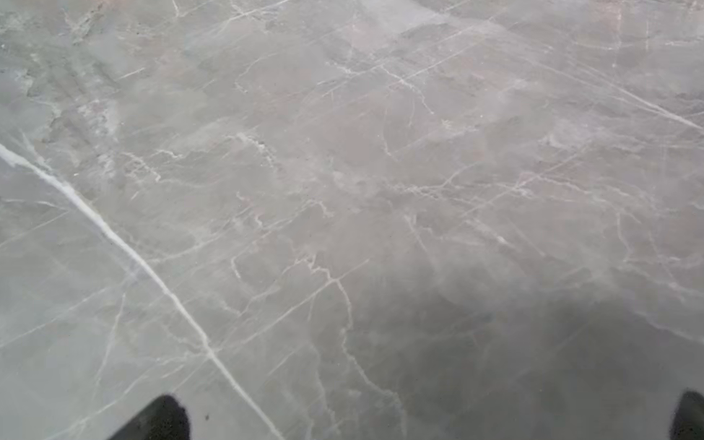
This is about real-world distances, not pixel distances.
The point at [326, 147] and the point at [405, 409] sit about 11.3 cm from each other.
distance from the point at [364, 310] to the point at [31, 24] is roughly 29.0 cm
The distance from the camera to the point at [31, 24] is 32.6 cm.
